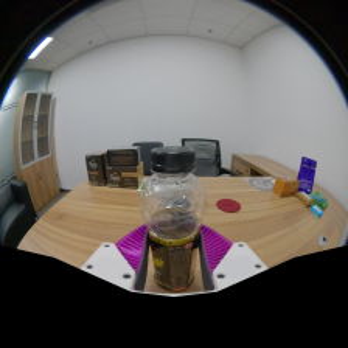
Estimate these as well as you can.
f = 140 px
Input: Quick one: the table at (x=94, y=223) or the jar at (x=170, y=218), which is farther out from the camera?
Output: The table
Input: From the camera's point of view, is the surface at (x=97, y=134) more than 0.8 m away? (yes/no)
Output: Yes
